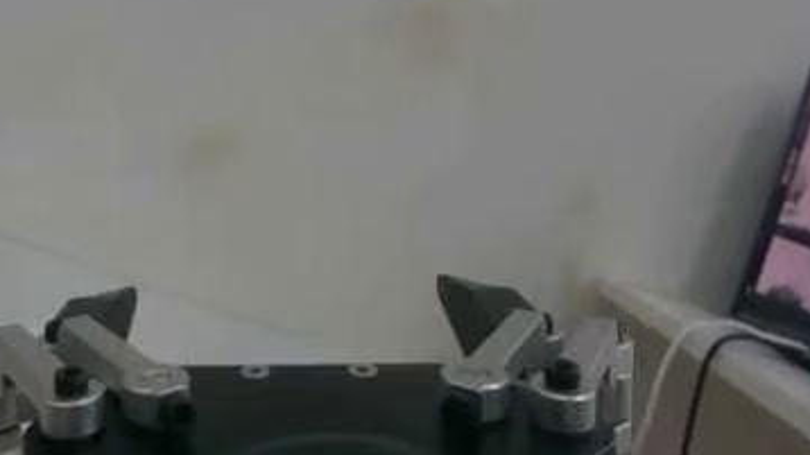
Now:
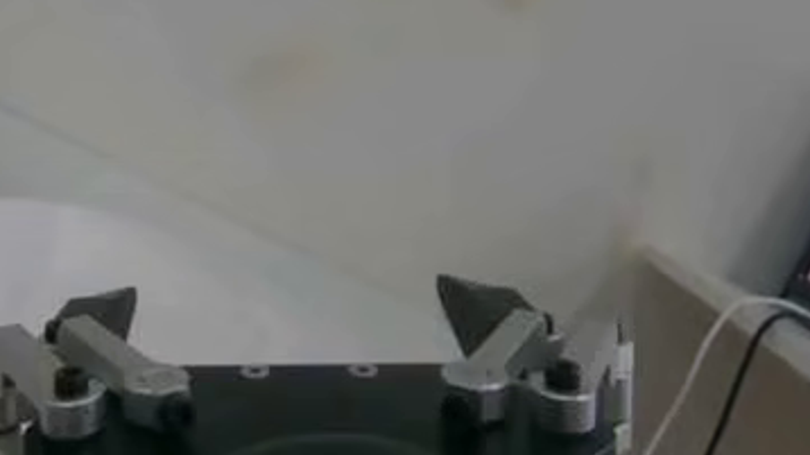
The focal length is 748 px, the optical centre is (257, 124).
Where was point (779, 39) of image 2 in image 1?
[694, 62]
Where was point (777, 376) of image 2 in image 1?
[728, 401]
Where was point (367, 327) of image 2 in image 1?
hidden
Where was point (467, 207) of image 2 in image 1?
[420, 261]
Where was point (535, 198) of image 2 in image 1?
[485, 243]
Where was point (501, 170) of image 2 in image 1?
[448, 221]
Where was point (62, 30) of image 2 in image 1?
[2, 138]
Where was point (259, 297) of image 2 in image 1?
hidden
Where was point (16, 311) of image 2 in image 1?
out of view
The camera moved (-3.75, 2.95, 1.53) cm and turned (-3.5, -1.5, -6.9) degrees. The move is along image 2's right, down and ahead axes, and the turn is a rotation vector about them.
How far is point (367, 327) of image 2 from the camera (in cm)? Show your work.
In image 1: hidden, so can't triangulate
Estimated depth ~ 60.8 cm
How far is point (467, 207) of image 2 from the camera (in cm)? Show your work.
In image 1: (420, 261)
Lens distortion: small
With the camera's turn undone = (420, 261) rotated by (3.5, 1.5, 6.9) degrees = (424, 235)
Disparity in x = 424 - 467 = -43 px
Pixels from centre = 424 - 257 = 167 px
Depth = (focal length * move right - pixels from centre * move ahead) / disparity = (748 * (-3.75) - 167 * 1.53) / (-43) = (-2805 - 255.51) / (-43) = -3060.51 / (-43) = 71.2 cm
